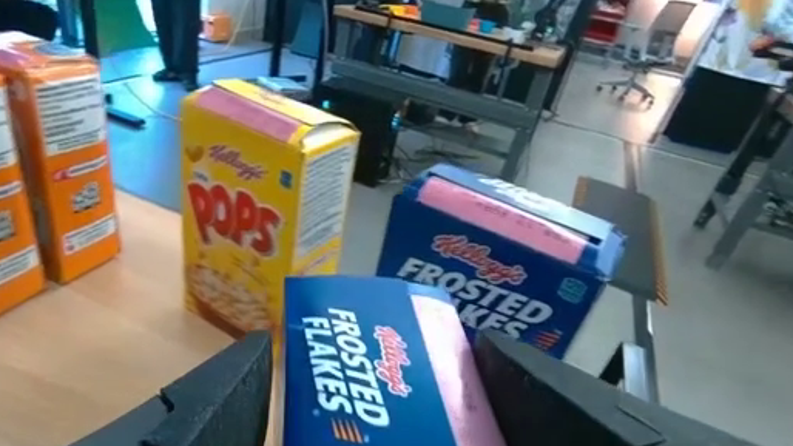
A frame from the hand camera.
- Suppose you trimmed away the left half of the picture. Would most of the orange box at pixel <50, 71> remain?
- No
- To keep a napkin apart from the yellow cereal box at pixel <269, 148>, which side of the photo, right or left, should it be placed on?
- Right
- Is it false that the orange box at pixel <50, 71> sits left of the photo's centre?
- No
